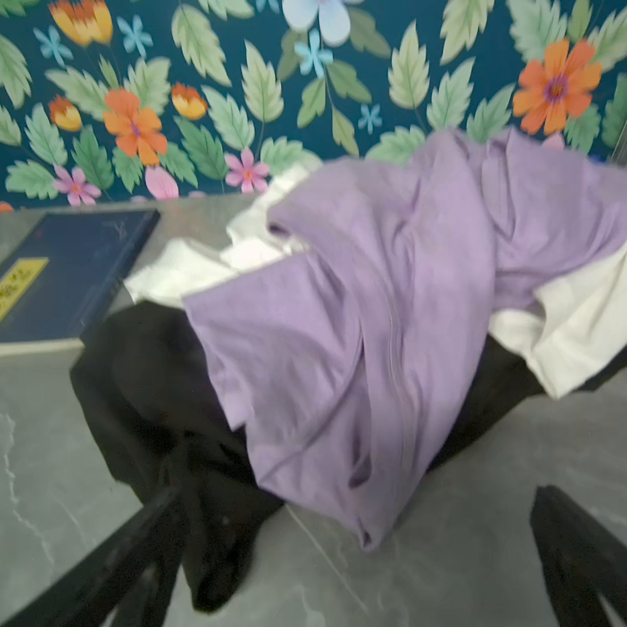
Query: Is the blue book inside a full-height crop that spans from the image's right edge to the gripper?
A: yes B: no
Result: B
Query: Which answer, left or right, is the mistaken side of the gripper where the blue book sits in the camera view?
A: right B: left
Result: A
